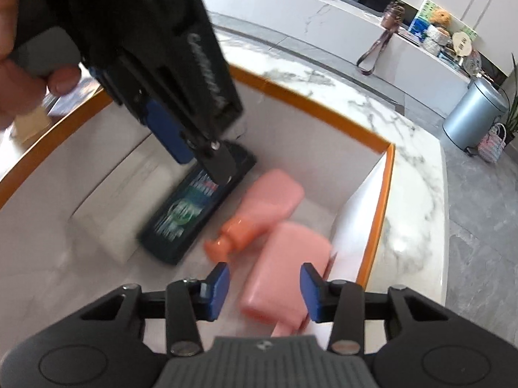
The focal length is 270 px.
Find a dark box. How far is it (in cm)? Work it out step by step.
Location: (194, 210)
Endpoints: (176, 184), (214, 213)
Apparent size = sqrt((214 - 176)^2 + (213 - 184)^2) = 48 px
Actual size ≈ 4.5 cm
Depth = focal length * actual size / apparent size = 270 * 4.5 / 48 = 25.3 cm
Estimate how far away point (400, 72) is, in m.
1.319
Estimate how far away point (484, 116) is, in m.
1.051
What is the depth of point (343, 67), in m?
1.373
